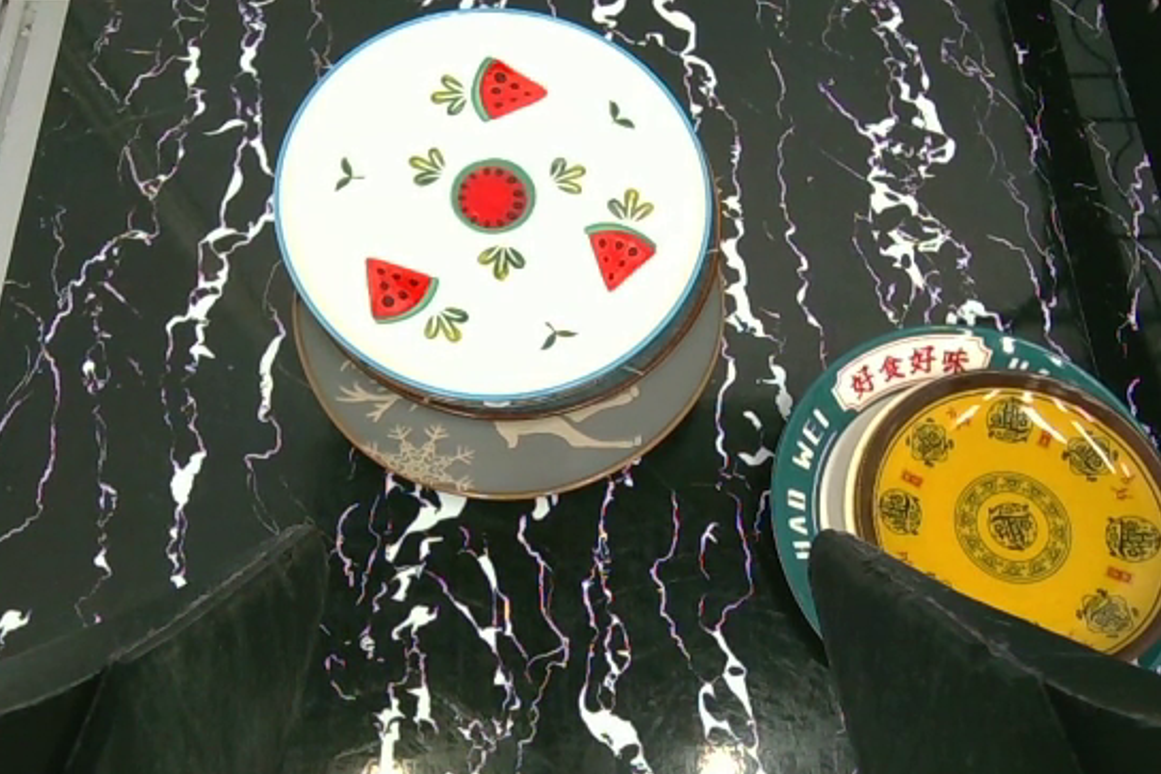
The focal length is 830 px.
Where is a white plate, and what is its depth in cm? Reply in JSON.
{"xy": [480, 327], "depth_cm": 38.7}
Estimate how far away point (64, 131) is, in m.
0.477
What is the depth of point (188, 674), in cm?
9.6
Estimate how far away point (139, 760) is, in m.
0.086
